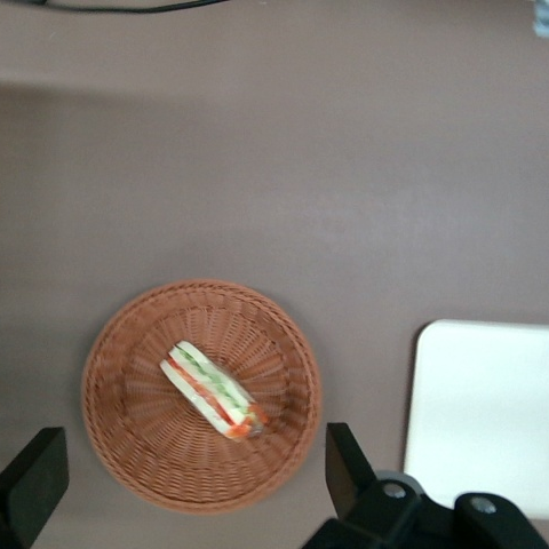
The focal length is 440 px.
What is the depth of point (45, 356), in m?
0.588
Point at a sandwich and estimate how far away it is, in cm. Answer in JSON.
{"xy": [216, 390], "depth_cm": 49.9}
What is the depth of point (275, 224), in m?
0.591
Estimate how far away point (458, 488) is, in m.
0.614
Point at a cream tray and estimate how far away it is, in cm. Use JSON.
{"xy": [482, 388], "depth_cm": 60.9}
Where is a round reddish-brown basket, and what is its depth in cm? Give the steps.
Pixel: (134, 446)
Opposite edges: (82, 396), (319, 396)
Span in the image = 319 - 82 = 237 px
Actual span ≈ 29.0 cm
Depth = focal length × actual span / span in the image = 440 × 29.0 / 237 = 53.8 cm
